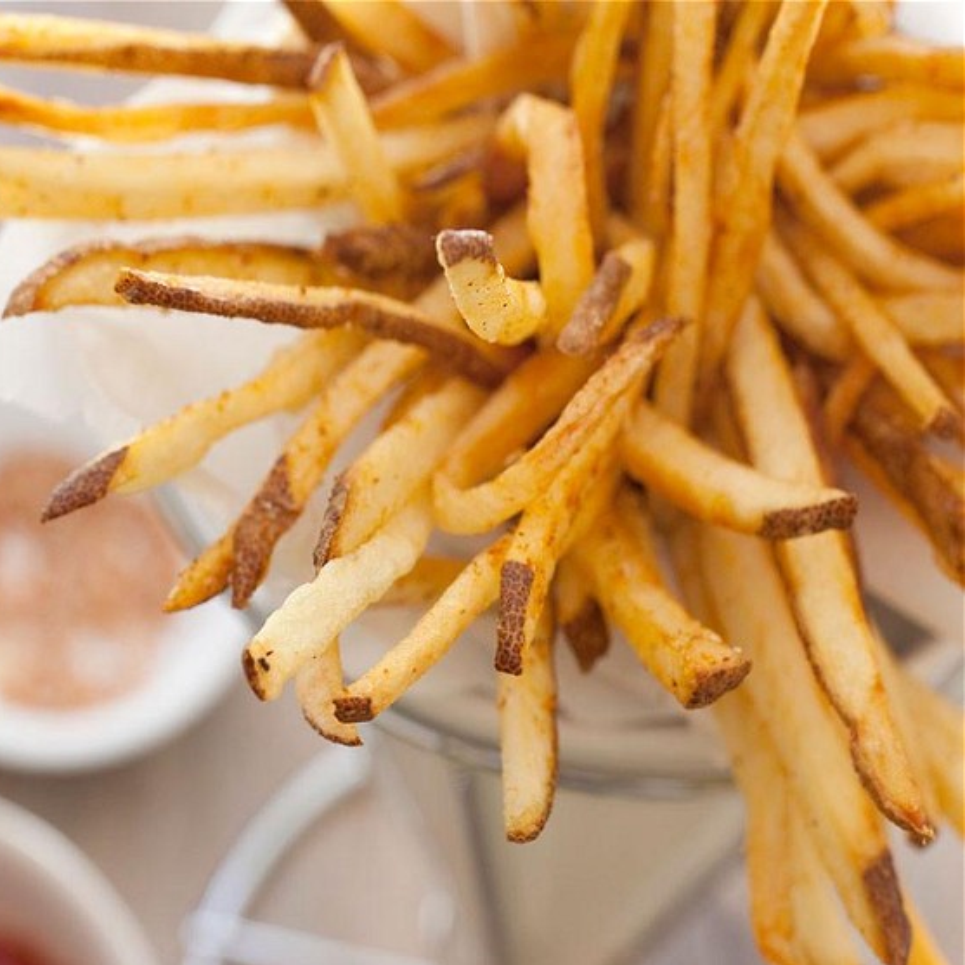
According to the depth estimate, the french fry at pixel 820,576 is 37.0cm from the camera.
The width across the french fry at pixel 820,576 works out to 1.0cm.
